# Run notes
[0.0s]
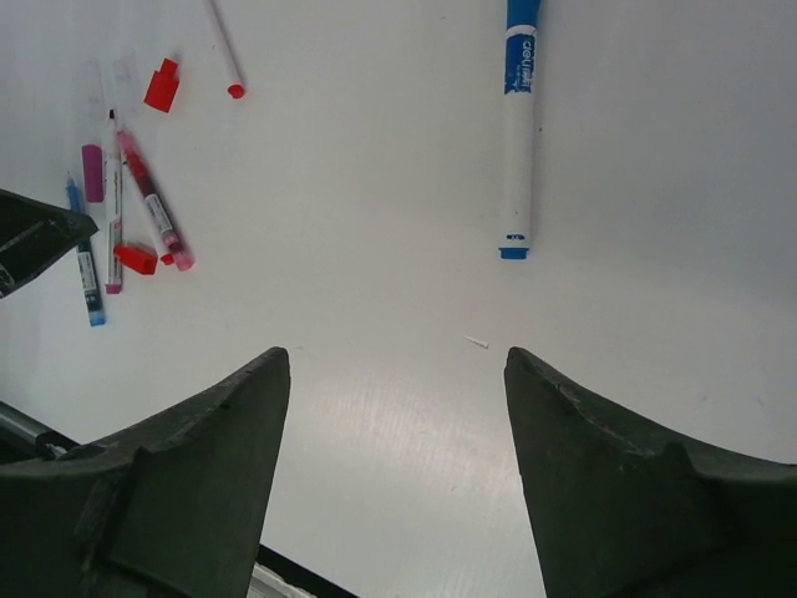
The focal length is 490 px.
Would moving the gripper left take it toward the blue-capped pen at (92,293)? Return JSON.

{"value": true}

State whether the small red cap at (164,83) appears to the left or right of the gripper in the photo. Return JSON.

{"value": "left"}

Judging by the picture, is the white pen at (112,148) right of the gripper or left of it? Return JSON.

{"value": "left"}

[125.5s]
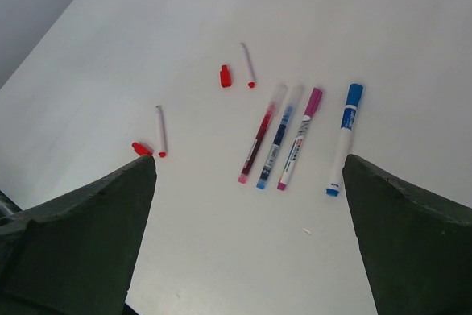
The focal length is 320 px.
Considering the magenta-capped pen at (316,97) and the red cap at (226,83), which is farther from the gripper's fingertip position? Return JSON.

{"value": "red cap"}

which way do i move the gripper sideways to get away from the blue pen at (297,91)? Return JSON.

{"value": "left"}

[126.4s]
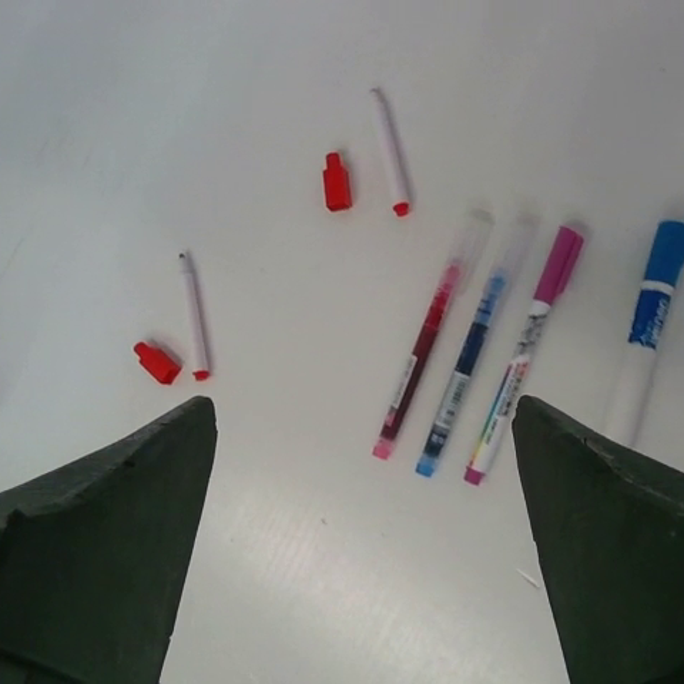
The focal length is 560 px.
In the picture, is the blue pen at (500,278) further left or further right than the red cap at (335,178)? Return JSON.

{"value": "right"}

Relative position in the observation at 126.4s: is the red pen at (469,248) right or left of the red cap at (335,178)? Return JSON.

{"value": "right"}

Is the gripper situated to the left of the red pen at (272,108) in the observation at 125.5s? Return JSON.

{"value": true}

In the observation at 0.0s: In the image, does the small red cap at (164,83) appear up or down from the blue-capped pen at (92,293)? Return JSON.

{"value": "up"}

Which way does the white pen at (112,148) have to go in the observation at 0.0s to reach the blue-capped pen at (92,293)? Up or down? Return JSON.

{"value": "down"}

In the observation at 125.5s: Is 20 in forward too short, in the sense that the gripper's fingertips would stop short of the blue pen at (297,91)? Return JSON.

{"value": false}

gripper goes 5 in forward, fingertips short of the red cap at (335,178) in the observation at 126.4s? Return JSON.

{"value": true}

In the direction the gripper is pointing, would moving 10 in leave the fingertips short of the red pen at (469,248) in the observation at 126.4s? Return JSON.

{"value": false}

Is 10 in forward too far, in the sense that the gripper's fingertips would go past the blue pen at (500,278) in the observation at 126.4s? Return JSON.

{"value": true}

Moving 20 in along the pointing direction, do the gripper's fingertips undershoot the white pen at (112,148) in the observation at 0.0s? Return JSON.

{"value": false}

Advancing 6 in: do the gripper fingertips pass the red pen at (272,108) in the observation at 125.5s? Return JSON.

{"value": false}

